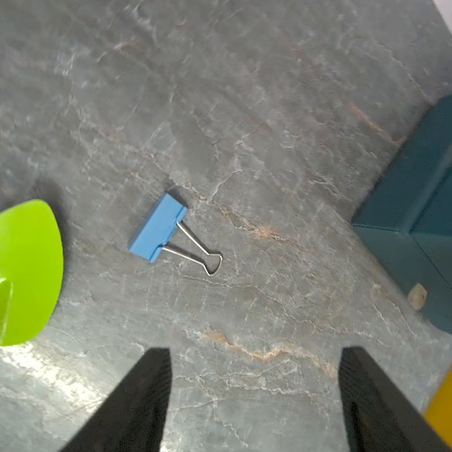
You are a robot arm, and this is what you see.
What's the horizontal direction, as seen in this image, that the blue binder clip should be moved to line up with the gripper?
right
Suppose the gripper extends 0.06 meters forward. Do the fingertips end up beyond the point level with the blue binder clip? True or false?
false
